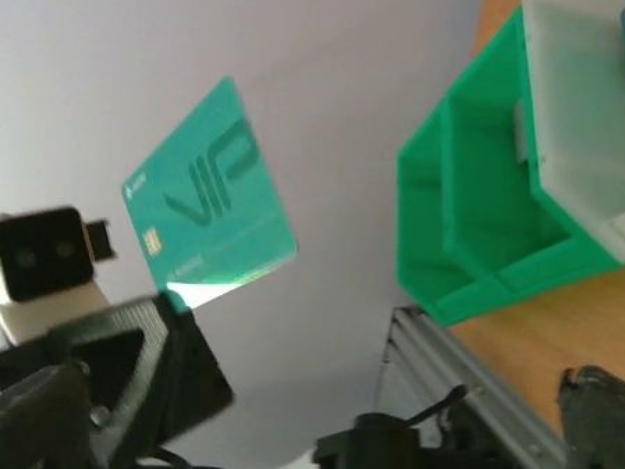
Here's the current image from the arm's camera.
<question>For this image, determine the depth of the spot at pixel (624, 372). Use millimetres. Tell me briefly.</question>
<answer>Close to 340 mm.</answer>
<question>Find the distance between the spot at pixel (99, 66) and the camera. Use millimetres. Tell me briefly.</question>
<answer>Depth: 609 mm.</answer>
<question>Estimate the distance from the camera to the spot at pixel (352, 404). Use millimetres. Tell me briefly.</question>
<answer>Approximately 774 mm.</answer>
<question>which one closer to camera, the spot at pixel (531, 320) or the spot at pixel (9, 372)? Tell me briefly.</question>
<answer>The spot at pixel (9, 372) is closer.</answer>
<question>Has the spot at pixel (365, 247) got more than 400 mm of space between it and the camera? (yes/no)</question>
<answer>Yes</answer>
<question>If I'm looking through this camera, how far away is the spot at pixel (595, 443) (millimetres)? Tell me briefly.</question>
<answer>I'd estimate 84 mm.</answer>
